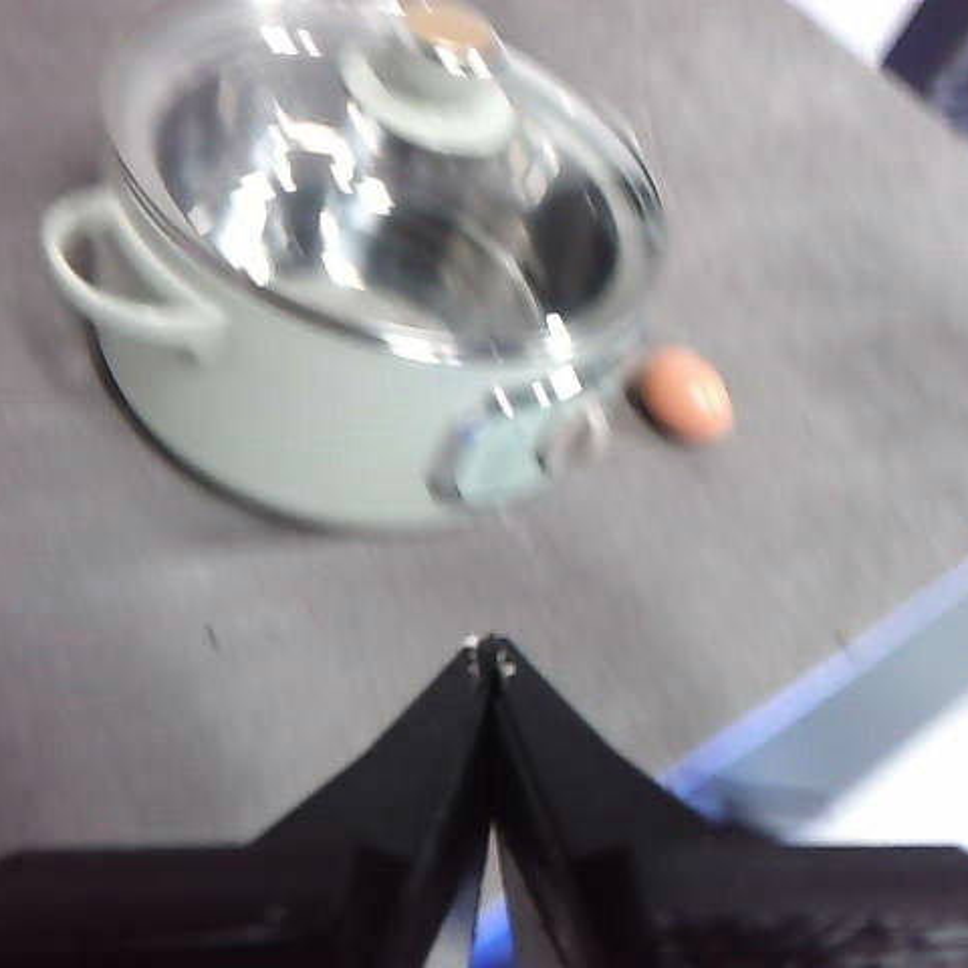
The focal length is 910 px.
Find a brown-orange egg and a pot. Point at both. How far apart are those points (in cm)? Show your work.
Brown-orange egg: at (682, 388), depth ≈ 53.6 cm
Pot: at (378, 247), depth ≈ 50.3 cm
Difference in the image plane ≈ 18.9 cm
Depth difference = 53.6 - 50.3 = 3.3 cm
Total distance = √(difference in the image plane² + depth difference²) = √(18.9² + 3.3²) = 19.2 cm
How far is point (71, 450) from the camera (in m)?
0.414
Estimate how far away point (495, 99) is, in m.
0.355
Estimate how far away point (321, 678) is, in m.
0.387
